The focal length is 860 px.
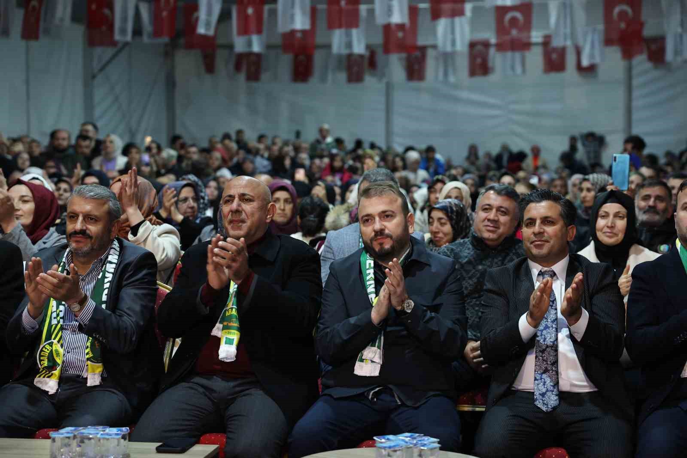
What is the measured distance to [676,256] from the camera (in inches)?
160

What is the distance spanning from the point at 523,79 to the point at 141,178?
18.3 meters

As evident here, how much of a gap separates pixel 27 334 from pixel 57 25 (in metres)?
14.2

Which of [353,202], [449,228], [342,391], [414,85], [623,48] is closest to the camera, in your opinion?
[342,391]

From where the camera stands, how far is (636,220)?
6.68 meters

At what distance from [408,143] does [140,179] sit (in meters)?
18.1

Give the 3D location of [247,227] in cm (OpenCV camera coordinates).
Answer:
(-49, -1, 438)

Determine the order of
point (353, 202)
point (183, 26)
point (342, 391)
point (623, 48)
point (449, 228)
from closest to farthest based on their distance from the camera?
point (342, 391) → point (449, 228) → point (353, 202) → point (623, 48) → point (183, 26)

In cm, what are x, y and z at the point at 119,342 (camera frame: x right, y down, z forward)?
(-108, 55, 416)

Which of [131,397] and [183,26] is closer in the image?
[131,397]

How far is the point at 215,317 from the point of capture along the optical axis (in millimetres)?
4316

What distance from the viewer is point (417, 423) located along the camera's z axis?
3936 mm

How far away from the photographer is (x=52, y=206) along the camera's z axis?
5.90 meters

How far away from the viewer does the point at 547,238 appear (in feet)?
13.5

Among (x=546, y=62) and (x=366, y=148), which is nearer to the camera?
(x=546, y=62)

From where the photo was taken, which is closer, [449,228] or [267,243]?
[267,243]

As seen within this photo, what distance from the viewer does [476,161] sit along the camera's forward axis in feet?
71.4

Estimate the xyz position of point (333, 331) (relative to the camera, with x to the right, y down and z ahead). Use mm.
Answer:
(-48, 488, 4082)

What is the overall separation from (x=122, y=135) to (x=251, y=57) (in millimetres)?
3658

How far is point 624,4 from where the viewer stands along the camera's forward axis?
605 inches

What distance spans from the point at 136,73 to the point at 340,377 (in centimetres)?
1777

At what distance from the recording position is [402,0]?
14477 mm

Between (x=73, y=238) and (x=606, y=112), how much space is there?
19.7 meters
